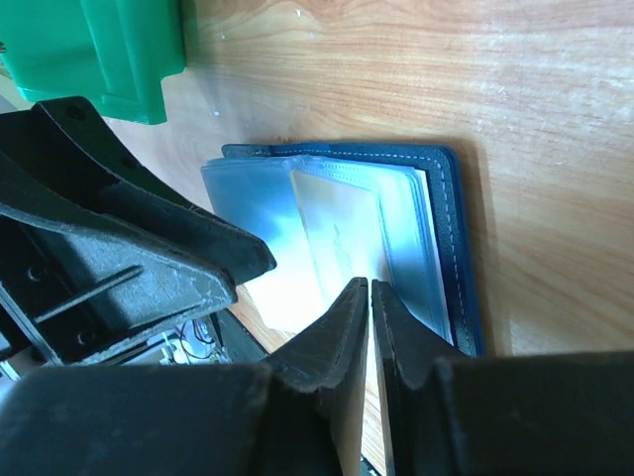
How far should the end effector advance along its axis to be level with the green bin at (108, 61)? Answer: About 0.106 m.
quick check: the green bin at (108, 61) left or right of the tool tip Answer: Left.
